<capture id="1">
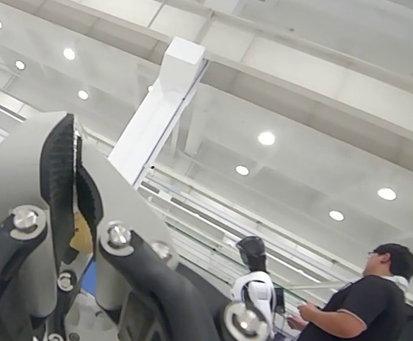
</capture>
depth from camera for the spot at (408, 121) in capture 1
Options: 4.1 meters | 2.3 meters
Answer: 4.1 meters
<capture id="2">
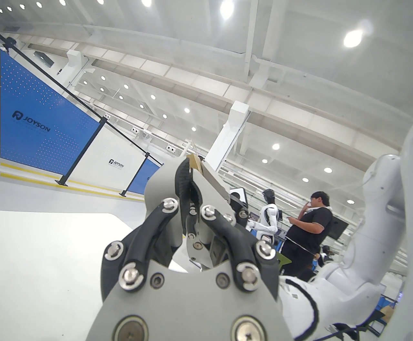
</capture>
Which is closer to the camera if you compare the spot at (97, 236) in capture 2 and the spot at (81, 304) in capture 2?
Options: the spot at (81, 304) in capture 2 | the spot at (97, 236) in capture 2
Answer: the spot at (81, 304) in capture 2
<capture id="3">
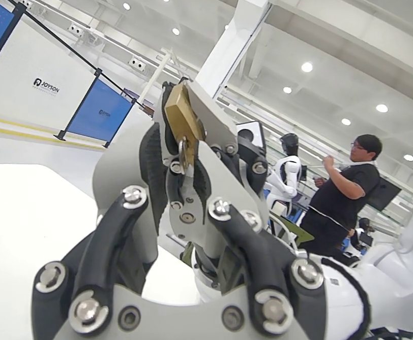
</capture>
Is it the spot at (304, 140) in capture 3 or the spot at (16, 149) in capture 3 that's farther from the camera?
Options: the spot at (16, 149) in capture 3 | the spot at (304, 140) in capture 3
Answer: the spot at (304, 140) in capture 3
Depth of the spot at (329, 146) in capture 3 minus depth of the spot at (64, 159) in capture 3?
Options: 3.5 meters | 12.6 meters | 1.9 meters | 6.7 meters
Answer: 3.5 meters
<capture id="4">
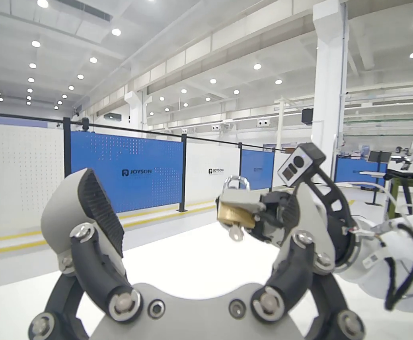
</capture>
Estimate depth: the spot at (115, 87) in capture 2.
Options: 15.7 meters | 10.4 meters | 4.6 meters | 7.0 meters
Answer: 7.0 meters
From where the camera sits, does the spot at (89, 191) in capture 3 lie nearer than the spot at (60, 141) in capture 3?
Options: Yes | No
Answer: Yes
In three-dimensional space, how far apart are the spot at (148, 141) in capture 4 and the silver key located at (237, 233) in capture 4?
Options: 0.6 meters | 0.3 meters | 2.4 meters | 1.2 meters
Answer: 2.4 meters
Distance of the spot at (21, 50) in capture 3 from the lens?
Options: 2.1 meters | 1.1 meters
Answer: 2.1 meters
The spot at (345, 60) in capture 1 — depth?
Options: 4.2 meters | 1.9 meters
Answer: 4.2 meters
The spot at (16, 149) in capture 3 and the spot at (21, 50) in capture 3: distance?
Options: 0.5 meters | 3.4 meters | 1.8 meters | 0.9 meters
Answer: 0.9 meters
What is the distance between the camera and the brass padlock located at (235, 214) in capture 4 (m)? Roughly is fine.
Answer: 0.2 meters
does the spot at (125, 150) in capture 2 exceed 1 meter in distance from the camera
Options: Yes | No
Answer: Yes
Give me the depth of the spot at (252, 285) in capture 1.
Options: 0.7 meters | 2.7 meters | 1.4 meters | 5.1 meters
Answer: 2.7 meters
